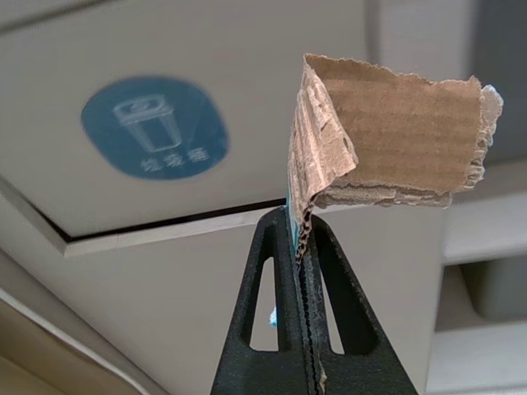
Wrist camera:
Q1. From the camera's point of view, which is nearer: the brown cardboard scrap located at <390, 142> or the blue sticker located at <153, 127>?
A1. brown cardboard scrap

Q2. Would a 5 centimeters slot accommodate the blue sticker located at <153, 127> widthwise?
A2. no

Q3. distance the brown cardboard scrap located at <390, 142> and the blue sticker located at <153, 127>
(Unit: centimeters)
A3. 21.3

